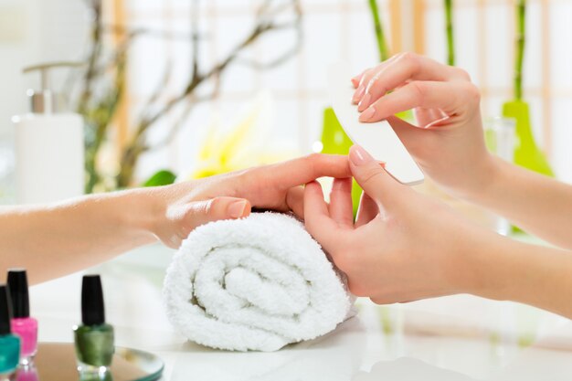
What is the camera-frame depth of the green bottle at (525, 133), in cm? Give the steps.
Opposite edges: (514, 99), (543, 174)
Physical span parallel to the image plane ≈ 11.8 cm
Apparent span = sqrt((543 - 514)^2 + (174 - 99)^2) = 80 px
Focal length ≈ 1460 px
Distance = focal length * physical span / apparent span = 1460 * 11.8 / 80 = 215.3 cm
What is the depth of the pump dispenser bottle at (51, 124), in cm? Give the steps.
Opposite edges: (48, 61), (47, 202)
Physical span parallel to the image plane ≈ 19.2 cm
Apparent span = sqrt((48 - 47)^2 + (202 - 61)^2) = 141 px
Distance = focal length * physical span / apparent span = 1460 * 19.2 / 141 = 198.8 cm
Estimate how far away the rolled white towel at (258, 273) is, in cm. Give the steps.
Opposite edges: (164, 295), (351, 296)
Physical span parallel to the image plane ≈ 15.9 cm
Apparent span = sqrt((351 - 164)^2 + (296 - 295)^2) = 187 px
Distance = focal length * physical span / apparent span = 1460 * 15.9 / 187 = 124.1 cm
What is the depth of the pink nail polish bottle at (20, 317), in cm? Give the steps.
Opposite edges: (18, 269), (28, 365)
Physical span parallel to the image plane ≈ 7.3 cm
Apparent span = sqrt((28 - 18)^2 + (365 - 269)^2) = 97 px
Distance = focal length * physical span / apparent span = 1460 * 7.3 / 97 = 109.9 cm
